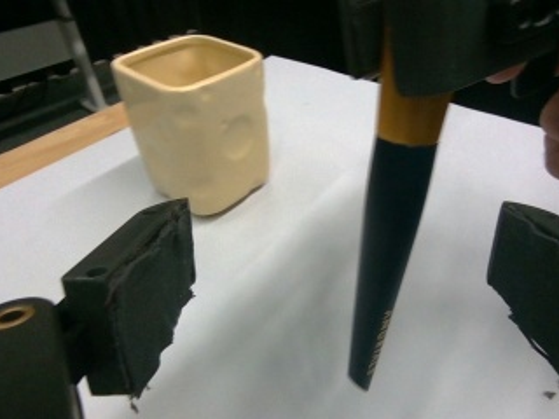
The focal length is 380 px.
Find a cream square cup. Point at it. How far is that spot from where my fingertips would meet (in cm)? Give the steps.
Where the fingertips would meet: at (339, 235), depth ≈ 11.4 cm
Cream square cup: at (191, 168), depth ≈ 26.5 cm
Forward = object depth - fingertip depth = 26.5 - 11.4 = 15.1 cm
Right of the fingertips ≈ -9.1 cm
Down from the fingertips ≈ -3.6 cm
Total distance = √(forward² + right² + down²) = √(15.1² + (-9.1)² + (-3.6)²) = 18.0 cm
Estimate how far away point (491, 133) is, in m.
0.40
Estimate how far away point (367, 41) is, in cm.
7.9
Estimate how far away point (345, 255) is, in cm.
27.6
